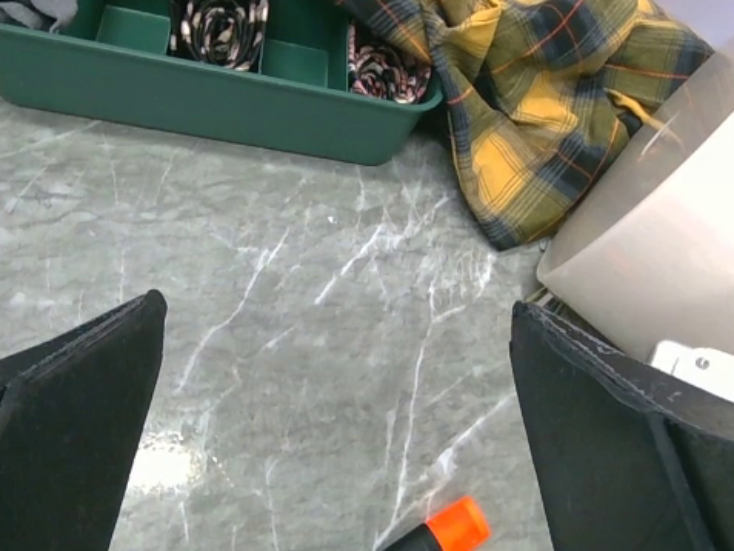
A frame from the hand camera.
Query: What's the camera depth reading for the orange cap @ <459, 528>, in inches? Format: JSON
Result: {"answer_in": 13.7}
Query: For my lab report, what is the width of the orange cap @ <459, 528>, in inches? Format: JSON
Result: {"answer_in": 1.2}
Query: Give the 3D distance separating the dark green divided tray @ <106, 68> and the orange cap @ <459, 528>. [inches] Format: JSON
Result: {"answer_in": 13.5}
